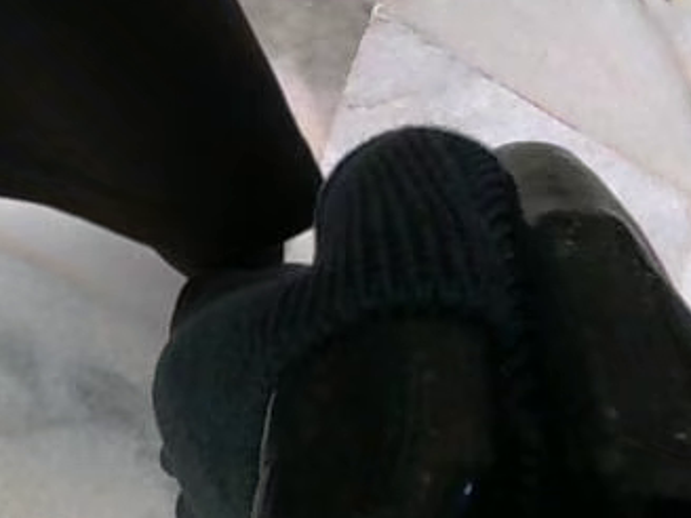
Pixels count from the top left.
Of the black knitted cloth at pixel (399,230) and the spot at (666,131), the one nearer the lens is the black knitted cloth at pixel (399,230).
The z-distance from the camera to the spot at (637,32) is 77.8 cm.
Relative to the camera, the spot at (281,17) sits at a depth of 78.0 cm.
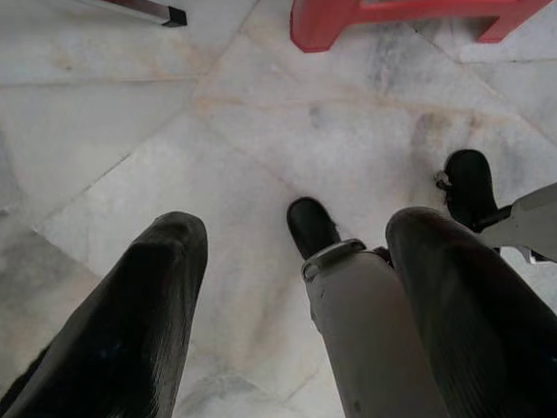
The z-distance from the camera to the marble floor at pixel (109,130) is 62.7 cm.
Relative to the camera, the spot at (27,165) sits at a depth of 63.4 cm.
